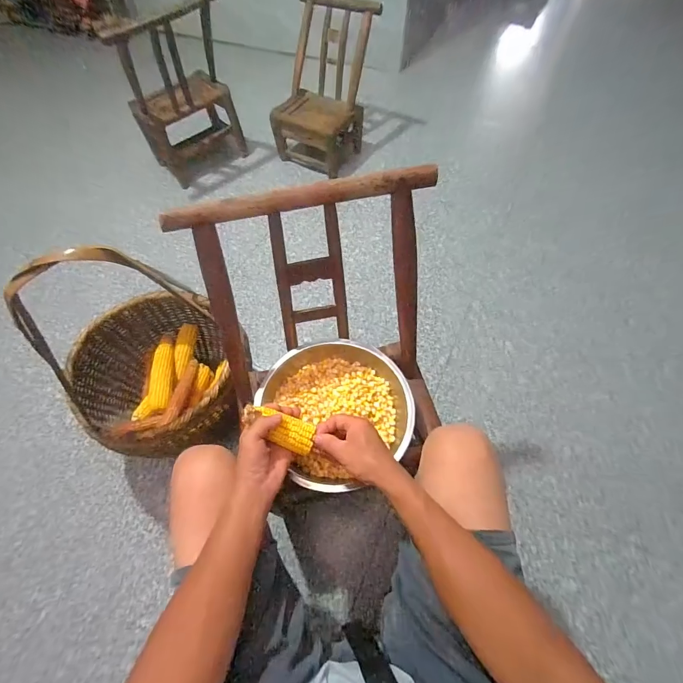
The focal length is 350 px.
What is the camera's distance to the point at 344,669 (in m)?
0.408

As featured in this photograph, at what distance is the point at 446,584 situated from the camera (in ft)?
1.283

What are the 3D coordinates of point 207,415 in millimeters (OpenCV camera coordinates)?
(-287, 156, 732)

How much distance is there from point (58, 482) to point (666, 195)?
2248 millimetres

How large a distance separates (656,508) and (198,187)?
176.7cm

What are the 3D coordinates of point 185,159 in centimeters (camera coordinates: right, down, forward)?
(-64.2, -74.3, 139.4)

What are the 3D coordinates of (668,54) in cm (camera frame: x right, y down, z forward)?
(121.0, -107.2, 140.2)

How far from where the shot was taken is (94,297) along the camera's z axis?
1.128 meters

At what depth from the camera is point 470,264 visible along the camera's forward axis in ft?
4.078

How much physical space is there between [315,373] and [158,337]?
0.583 meters

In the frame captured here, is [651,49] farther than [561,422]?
Yes

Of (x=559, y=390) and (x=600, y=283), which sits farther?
(x=600, y=283)

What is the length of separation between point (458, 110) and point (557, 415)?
6.225 feet

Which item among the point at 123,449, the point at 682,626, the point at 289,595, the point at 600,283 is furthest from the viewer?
the point at 600,283

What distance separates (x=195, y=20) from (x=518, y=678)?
1.686 m

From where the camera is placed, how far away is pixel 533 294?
1.140m

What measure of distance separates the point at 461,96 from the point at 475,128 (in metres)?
0.240

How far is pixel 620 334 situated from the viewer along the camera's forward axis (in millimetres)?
1095

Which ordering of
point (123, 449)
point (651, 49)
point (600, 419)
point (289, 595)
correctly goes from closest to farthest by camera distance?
point (289, 595)
point (123, 449)
point (600, 419)
point (651, 49)

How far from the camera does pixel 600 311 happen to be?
112.5cm

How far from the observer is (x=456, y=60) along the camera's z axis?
1.898m

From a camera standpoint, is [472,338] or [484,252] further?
[484,252]

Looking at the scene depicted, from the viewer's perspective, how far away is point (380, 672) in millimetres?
397
